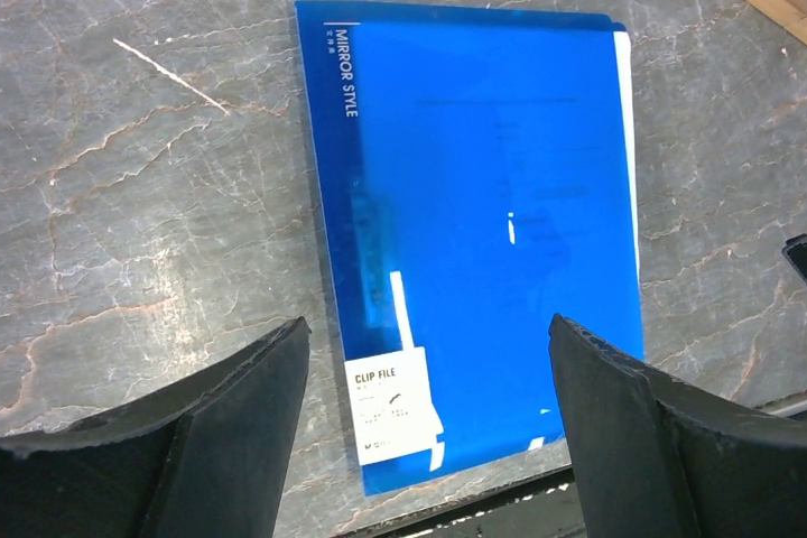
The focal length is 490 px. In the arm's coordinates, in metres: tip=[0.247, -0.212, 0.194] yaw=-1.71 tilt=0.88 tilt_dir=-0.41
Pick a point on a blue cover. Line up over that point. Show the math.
Blue cover: pixel (465, 112)
Going straight down, the gripper lands at: (350, 288)
Offset right in the image ≈ 0.080 m
Offset up in the image ≈ 0.118 m
Image right, in the arm's axes = (cos(yaw), sin(yaw)) = (cos(-1.71), sin(-1.71)) = (-0.139, -0.990)
Image up, in the arm's axes = (-sin(yaw), cos(yaw)) = (0.990, -0.139)
Move = offset right * image right + offset up * image up = 0.080 * (-0.139, -0.990) + 0.118 * (0.990, -0.139) = (0.106, -0.096) m
Target = tip + move = (0.247, -0.212) + (0.106, -0.096) = (0.353, -0.308) m
Length of the move = sqrt(0.106^2 + (-0.096)^2) = 0.143 m
Lined up already (within 0.02 m)? 0.143 >= 0.02, so no
